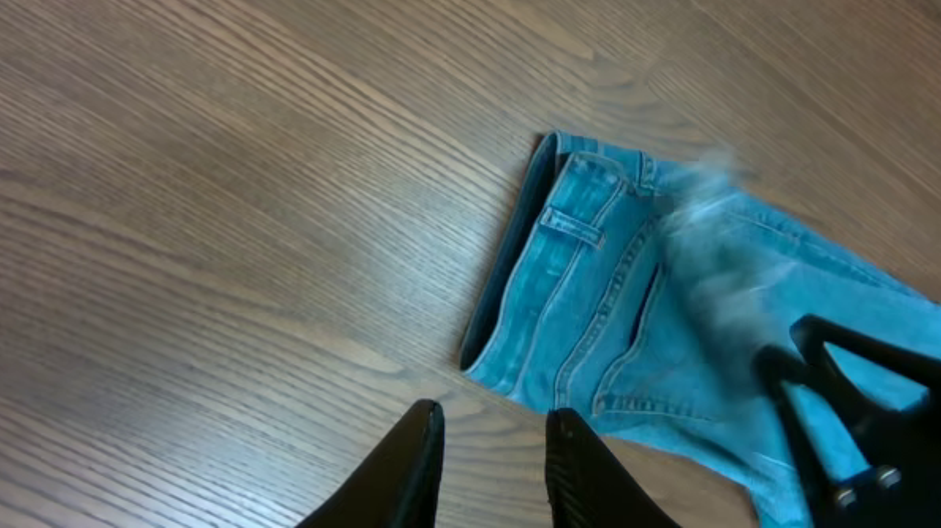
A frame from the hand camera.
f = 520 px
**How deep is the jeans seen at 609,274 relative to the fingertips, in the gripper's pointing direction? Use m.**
0.266 metres

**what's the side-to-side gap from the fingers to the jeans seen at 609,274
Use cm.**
8.4 centimetres to the right

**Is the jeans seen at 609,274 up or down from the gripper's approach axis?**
down

